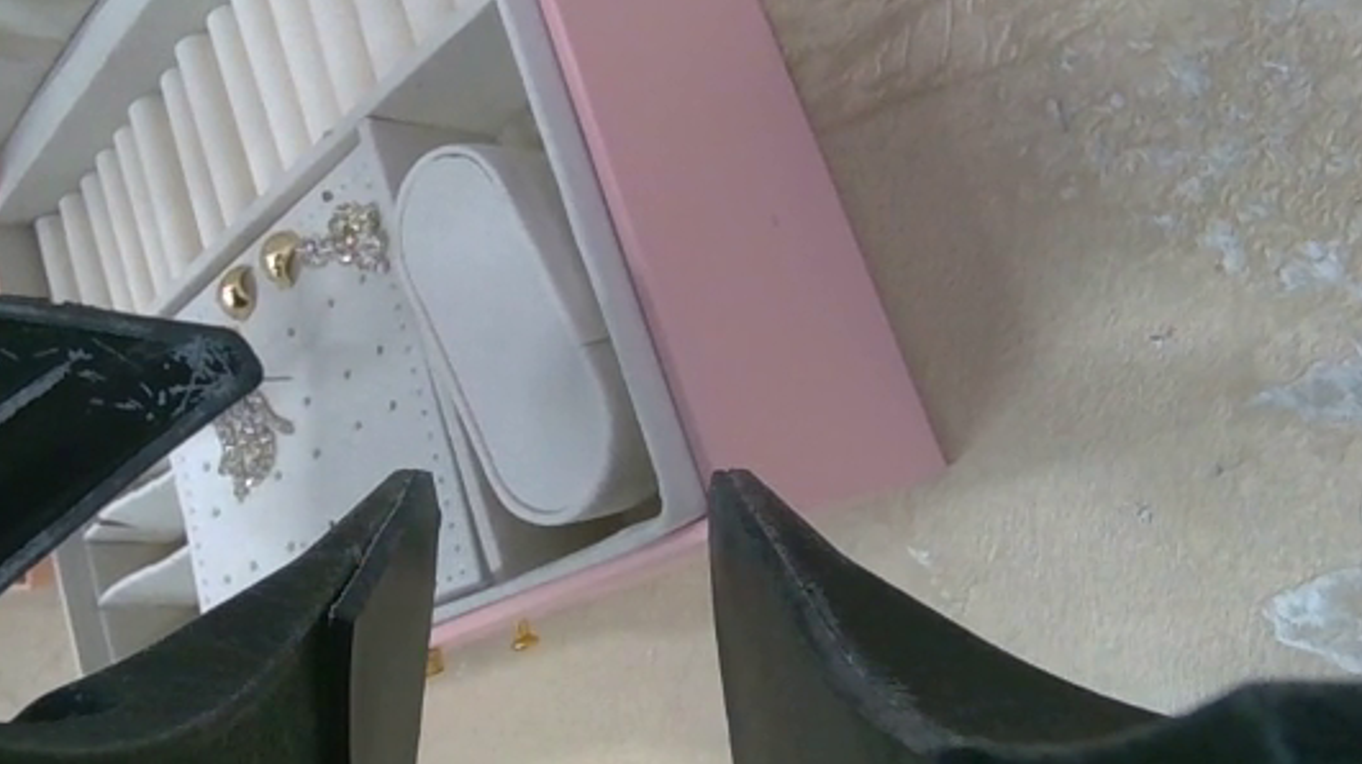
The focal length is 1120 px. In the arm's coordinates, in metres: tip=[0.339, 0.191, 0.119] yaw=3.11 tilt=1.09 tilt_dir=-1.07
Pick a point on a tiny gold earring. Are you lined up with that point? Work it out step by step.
Tiny gold earring: pixel (239, 288)
Going straight down, the gripper lands at: (831, 454)
Error right in the picture ≈ -0.135 m
Error up in the picture ≈ 0.033 m
Picture right, in the arm's axes = (cos(yaw), sin(yaw)) = (cos(3.11), sin(3.11)) = (-1.000, 0.032)
Picture up, in the arm's axes = (-sin(yaw), cos(yaw)) = (-0.032, -1.000)
Move = error right × picture right + error up × picture up = -0.135 × (-1.000, 0.032) + 0.033 × (-0.032, -1.000) = (0.134, -0.037) m
New position = tip + move = (0.339, 0.191) + (0.134, -0.037) = (0.473, 0.154) m
Distance to move = √(0.134² + (-0.037)²) = 0.139 m
Lined up (within 0.02 m)? 0.139 ≥ 0.02, so no
